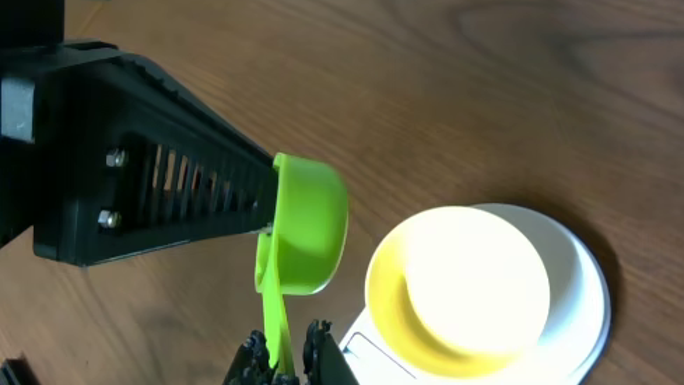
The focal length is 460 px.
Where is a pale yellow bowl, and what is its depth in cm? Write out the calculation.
Pixel: (458, 287)
Edge pixels: (396, 353), (519, 231)
Size in the image = √((519 - 396)² + (353 - 231)²) = 173 px
Physical size ≈ 11.7 cm
Distance = focal length × physical size / size in the image = 460 × 11.7 / 173 = 31.1 cm
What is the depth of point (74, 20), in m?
0.788
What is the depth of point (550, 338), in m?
0.310
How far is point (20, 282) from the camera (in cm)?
66.7
